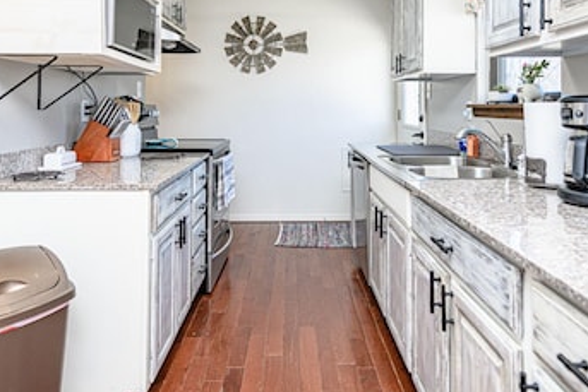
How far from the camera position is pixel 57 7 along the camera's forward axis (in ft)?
5.70

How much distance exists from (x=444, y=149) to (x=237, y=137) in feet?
8.27

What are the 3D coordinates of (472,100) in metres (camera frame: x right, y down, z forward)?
(1.14, -0.62, 2.88)

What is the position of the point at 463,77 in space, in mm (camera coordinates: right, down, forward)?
(1152, -806, 3042)

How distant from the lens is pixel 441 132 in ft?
11.4

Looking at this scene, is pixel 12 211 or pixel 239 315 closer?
pixel 12 211

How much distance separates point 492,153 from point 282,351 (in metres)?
1.51

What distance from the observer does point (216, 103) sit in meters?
4.93

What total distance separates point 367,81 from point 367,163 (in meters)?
2.23

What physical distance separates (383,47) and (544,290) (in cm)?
430

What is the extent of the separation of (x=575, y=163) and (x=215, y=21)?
424 centimetres

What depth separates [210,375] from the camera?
7.42ft

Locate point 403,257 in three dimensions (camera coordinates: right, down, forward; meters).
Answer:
(0.48, 0.25, 2.06)

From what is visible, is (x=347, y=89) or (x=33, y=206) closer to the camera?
(x=33, y=206)

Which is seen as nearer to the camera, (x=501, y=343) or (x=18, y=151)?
(x=501, y=343)

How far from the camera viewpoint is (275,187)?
5022mm

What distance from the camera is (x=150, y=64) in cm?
245

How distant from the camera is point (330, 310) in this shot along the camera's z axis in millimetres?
2899

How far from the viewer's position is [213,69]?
4880mm

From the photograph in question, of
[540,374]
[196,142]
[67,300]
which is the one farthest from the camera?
[196,142]

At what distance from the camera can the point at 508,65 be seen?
2.61 m

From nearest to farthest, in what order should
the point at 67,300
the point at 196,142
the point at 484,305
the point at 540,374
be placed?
the point at 540,374, the point at 484,305, the point at 67,300, the point at 196,142

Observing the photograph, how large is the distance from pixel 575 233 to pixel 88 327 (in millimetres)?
1703
